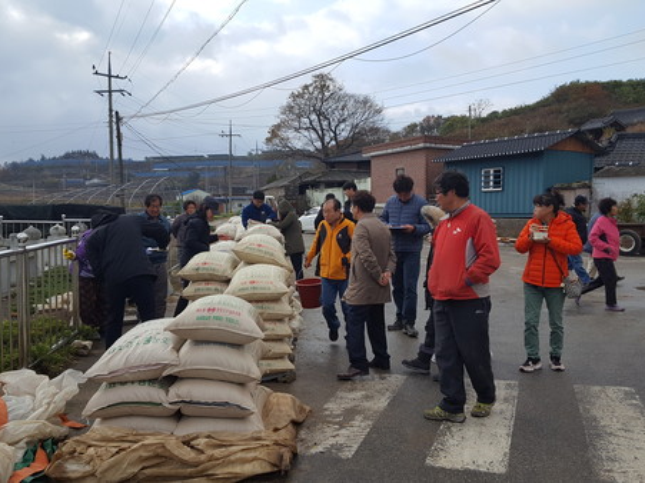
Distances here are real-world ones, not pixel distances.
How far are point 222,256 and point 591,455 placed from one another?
407 cm

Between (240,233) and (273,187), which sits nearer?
(240,233)

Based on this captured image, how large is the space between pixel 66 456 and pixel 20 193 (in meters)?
46.2

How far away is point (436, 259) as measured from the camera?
430 cm

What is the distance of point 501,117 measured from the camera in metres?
53.3

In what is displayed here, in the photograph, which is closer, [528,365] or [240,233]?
[528,365]

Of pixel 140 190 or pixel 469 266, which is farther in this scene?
pixel 140 190

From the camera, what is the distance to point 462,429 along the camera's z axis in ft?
13.3

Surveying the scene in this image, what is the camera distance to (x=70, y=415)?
14.3ft

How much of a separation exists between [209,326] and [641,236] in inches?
638

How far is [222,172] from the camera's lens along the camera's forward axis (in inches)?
2768

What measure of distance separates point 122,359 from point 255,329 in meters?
0.92

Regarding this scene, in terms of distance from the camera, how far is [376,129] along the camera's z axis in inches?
2168

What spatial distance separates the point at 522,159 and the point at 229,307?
71.7 ft

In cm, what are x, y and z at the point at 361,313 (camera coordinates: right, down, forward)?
(36, 67, 531)

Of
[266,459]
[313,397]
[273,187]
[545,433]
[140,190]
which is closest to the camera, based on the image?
[266,459]

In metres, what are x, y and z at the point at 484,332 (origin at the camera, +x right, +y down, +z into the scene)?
(1.16, 0.65, 4.12)

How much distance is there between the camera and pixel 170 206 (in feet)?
104

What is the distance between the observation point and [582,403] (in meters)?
4.55

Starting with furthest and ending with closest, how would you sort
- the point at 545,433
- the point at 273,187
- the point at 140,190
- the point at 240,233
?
the point at 273,187
the point at 140,190
the point at 240,233
the point at 545,433

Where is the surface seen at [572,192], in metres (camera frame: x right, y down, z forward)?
(9.69, -1.91, 22.26)

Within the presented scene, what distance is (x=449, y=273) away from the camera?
13.6 ft

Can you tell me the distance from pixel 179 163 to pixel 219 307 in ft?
216
